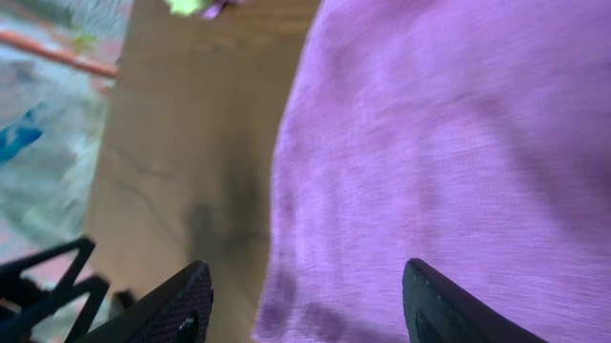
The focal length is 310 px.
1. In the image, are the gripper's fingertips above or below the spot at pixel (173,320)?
above
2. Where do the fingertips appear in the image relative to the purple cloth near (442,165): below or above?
below
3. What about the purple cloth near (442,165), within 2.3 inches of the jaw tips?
nope
